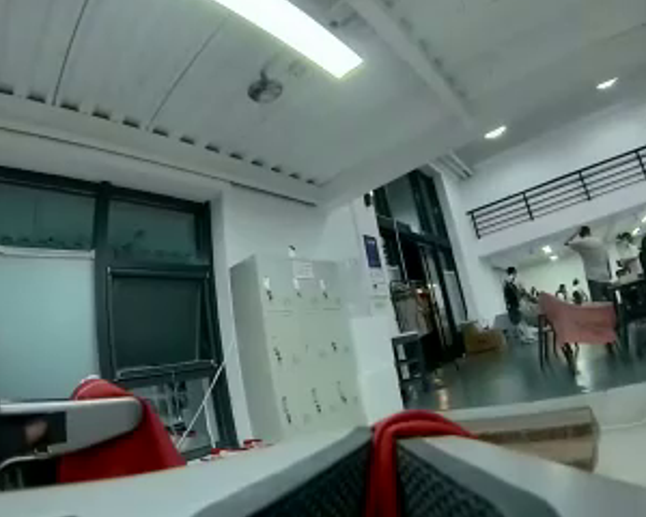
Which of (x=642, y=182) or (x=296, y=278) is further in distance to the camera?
(x=642, y=182)

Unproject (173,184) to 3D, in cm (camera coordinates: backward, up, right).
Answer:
(-274.5, 63.6, -130.2)

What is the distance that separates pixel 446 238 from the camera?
5.362 meters

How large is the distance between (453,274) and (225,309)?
3954 millimetres

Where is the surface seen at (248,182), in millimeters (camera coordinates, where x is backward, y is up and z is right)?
(-3112, 728, -719)

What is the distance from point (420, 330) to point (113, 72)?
4.207m

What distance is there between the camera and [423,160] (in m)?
2.992

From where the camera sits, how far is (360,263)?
410.1 cm

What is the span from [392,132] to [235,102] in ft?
4.805

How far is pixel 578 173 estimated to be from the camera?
433.1 cm

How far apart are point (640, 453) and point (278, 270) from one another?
2.818 meters

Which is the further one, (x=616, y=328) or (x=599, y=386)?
(x=616, y=328)

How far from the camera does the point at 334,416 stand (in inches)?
99.09

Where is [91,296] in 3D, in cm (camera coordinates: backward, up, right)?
(-232.2, -27.8, -179.6)

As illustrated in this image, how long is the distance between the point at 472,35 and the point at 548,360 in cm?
360.6

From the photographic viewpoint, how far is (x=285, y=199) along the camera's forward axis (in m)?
3.514

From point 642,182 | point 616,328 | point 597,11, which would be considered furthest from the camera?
point 642,182

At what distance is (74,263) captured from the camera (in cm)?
230.2

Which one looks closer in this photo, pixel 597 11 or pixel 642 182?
pixel 597 11

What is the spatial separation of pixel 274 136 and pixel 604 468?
3.457 meters

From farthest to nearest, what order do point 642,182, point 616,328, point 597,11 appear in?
1. point 642,182
2. point 616,328
3. point 597,11

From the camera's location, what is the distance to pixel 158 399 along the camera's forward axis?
243.6cm

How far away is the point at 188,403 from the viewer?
259.2 cm
